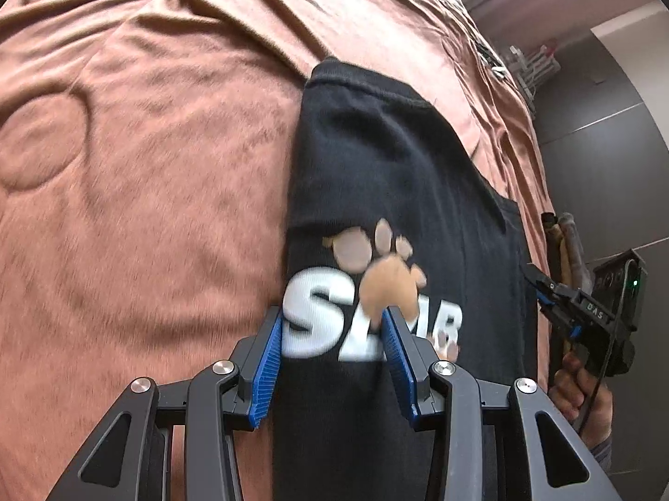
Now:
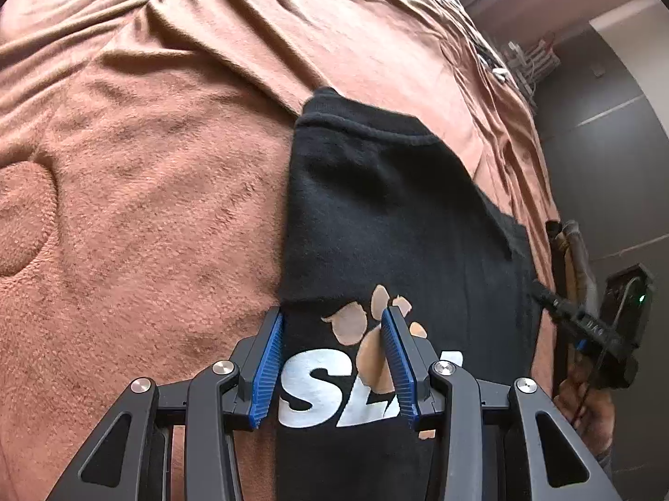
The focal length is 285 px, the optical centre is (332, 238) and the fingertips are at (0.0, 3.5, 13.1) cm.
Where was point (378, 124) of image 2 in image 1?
[379, 85]
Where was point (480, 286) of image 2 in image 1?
[475, 245]
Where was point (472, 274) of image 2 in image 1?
[467, 232]
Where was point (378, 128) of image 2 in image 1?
[379, 88]
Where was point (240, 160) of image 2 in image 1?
[260, 111]
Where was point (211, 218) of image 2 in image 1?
[232, 154]
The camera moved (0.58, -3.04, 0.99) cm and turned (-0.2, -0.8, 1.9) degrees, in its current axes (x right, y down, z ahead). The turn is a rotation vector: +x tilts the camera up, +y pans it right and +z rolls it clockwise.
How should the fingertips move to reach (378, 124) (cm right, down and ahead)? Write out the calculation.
Match in image 1: (379, 85)
Lens distortion: too large to triangulate
Estimated depth ~ 14.8 cm
Right of the camera ~ 2.6 cm
Down from the camera ~ -6.3 cm
From the fingertips = (right, down, depth) - fingertips = (2.6, -6.3, 14.8) - (0.0, 3.5, 13.1) = (2.6, -9.8, 1.7) cm
Would closing now pinch that exact spot? no
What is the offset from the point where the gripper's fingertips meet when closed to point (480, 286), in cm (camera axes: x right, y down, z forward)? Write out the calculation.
Match in image 1: (475, 245)
Lens distortion: too large to triangulate
Estimated depth ~ 19.1 cm
Right of the camera ~ 11.0 cm
Down from the camera ~ 3.6 cm
From the fingertips = (right, down, depth) - fingertips = (11.0, 3.6, 19.1) - (0.0, 3.5, 13.1) = (11.0, 0.1, 6.0) cm
Would closing now pinch that exact spot? no
